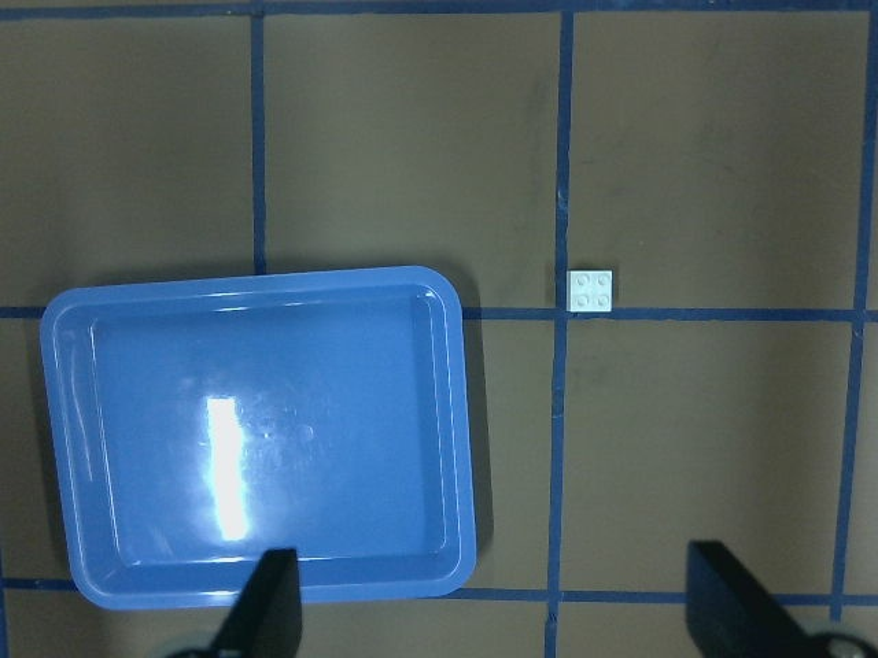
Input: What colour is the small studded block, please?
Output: The small studded block is white.
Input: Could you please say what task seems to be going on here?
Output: Possibly picking up a small block.
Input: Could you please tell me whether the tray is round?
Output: No, it's rectangular.
Input: Tool tip moves 200 millimetres along its heading. Still short of the tray located at 261,437 afterwards?
Output: Yes
